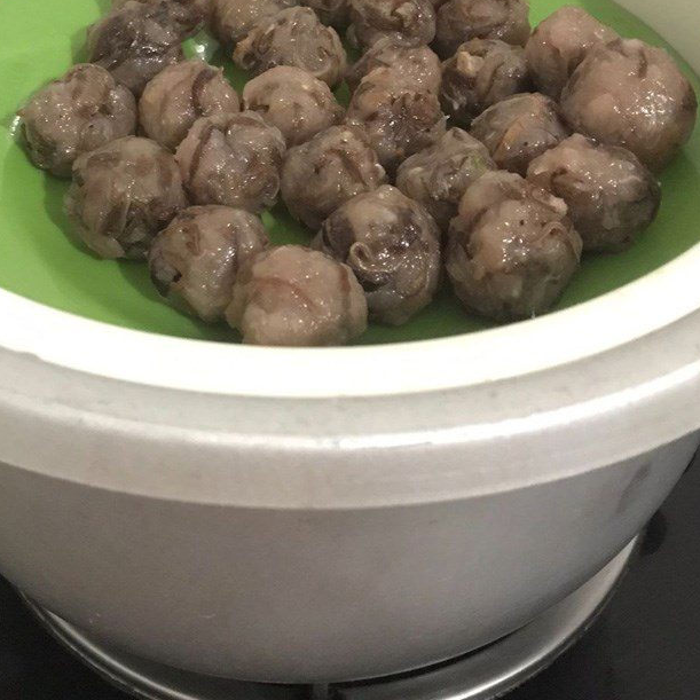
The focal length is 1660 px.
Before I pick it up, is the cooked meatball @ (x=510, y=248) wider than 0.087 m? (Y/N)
N

